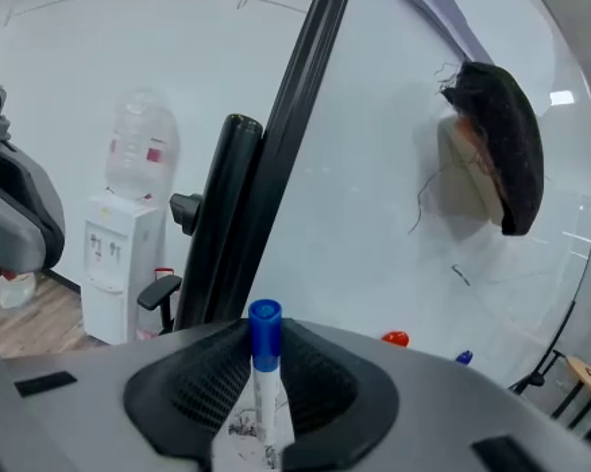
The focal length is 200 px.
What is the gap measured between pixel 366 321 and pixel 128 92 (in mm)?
1113

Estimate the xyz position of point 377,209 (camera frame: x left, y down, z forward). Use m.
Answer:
(-0.051, -0.016, 0.124)

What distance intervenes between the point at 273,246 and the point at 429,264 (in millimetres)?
121

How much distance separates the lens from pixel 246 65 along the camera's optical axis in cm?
84.8

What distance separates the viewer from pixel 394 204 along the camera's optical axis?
4.94 inches

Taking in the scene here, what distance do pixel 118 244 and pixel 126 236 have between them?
65 mm

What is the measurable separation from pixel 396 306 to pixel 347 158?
0.117 m

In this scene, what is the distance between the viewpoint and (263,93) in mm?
908

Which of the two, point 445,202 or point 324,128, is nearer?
point 324,128

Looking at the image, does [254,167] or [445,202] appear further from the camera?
[445,202]

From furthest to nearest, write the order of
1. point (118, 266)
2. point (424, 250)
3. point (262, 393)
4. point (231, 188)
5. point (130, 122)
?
point (118, 266)
point (130, 122)
point (424, 250)
point (262, 393)
point (231, 188)

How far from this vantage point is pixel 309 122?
0.331 ft

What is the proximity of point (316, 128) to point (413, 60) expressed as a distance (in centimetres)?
9.0

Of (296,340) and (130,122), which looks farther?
(130,122)

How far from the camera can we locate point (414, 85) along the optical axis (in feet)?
0.347

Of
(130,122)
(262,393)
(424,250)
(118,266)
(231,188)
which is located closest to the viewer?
(231,188)

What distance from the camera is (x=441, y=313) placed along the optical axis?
168 mm

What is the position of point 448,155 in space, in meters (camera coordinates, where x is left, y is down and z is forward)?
(-0.111, -0.054, 0.124)

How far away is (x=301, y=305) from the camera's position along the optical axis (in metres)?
0.133

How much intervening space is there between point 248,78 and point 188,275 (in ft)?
3.792

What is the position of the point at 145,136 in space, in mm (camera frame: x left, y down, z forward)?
(640, -425, 672)

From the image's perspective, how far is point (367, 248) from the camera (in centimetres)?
13.0

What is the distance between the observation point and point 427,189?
12.8 cm
